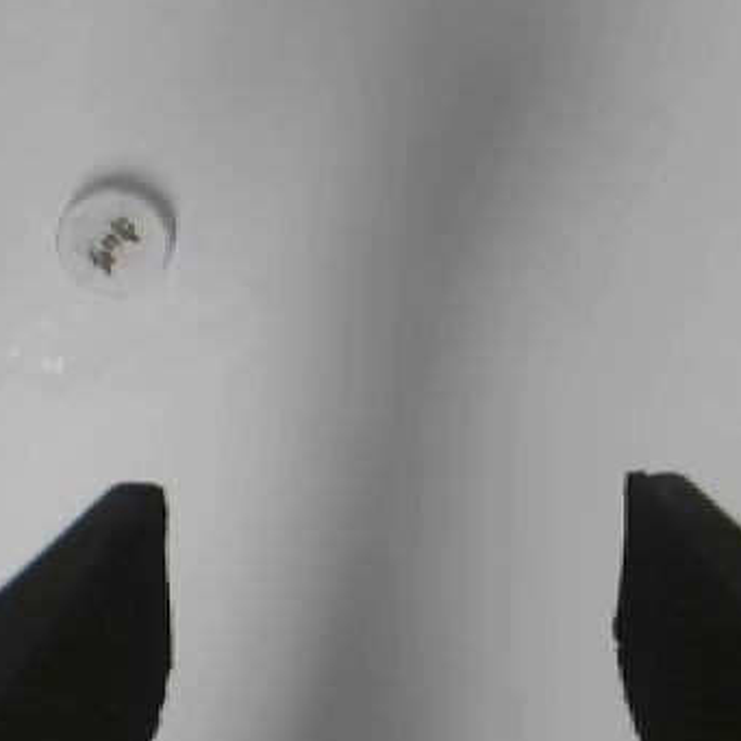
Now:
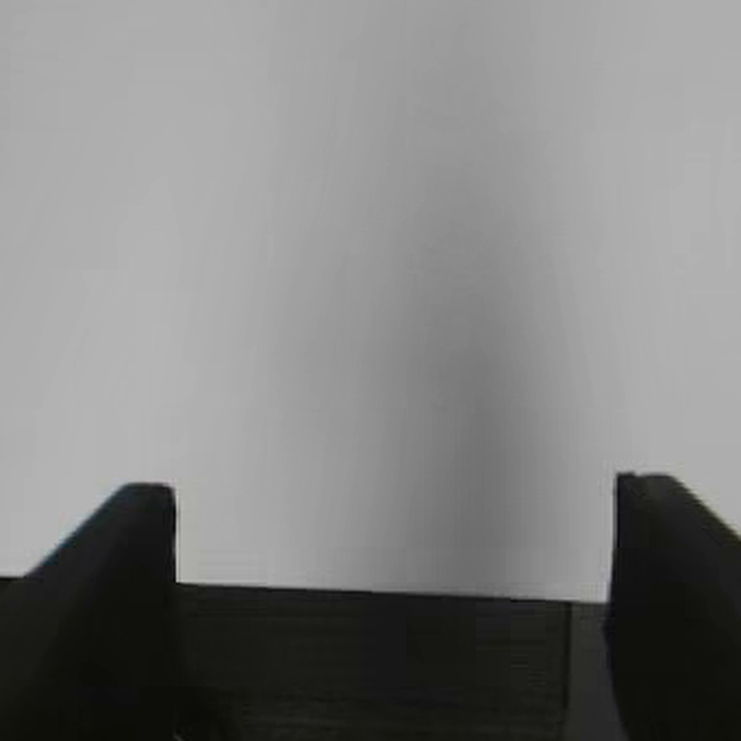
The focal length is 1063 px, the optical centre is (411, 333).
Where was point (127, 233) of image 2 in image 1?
hidden
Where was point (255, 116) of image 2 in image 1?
[215, 574]
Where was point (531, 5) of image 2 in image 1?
[581, 467]
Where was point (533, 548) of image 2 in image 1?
out of view
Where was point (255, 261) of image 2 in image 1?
[197, 733]
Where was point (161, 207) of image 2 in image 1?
hidden
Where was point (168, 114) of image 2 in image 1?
hidden
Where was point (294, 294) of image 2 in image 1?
out of view
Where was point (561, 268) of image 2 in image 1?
out of view
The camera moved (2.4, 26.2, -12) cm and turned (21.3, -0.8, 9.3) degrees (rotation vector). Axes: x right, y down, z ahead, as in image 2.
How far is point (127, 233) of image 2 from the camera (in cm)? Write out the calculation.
In image 1: hidden, so can't triangulate
Depth by eye ≈ 37.2 cm
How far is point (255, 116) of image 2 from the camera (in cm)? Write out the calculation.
In image 1: (215, 574)
Lens distortion: small
Corrected for the turn = (215, 574) rotated by (-21.3, 0.8, -9.3) degrees = (281, 1084)
Disparity in y = 1084 − 116 = 968 px
Pixels from centre = 1084 − 333 = 751 px
Depth = (focal length × move down − pixels from centre × move ahead) ÷ disparity = (1063 × 26.2 − 751 × (-12)) ÷ 968 = (27850.6 − (-9012)) ÷ 968 = 36862.6 ÷ 968 = 38.1 cm
